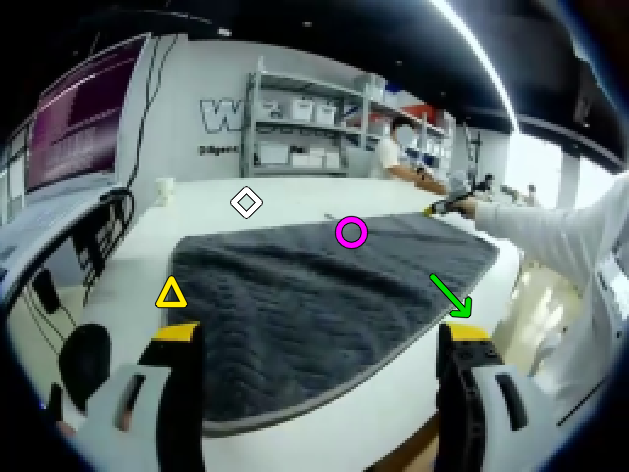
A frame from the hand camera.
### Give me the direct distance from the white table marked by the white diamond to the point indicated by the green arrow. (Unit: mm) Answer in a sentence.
In the real scene, the white table marked by the white diamond and the point indicated by the green arrow are separated by 626 mm, point to point.

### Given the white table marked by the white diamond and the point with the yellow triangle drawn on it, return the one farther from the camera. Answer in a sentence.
Of the white table marked by the white diamond and the point with the yellow triangle drawn on it, the camera is farther from the white table marked by the white diamond.

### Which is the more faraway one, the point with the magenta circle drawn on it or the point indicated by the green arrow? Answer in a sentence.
Comparing the point indicated by the green arrow and the point with the magenta circle drawn on it, the more distant object is the point with the magenta circle drawn on it.

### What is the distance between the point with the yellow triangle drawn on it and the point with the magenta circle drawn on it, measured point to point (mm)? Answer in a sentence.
Between the point with the yellow triangle drawn on it and the point with the magenta circle drawn on it, the distance is 336 mm.

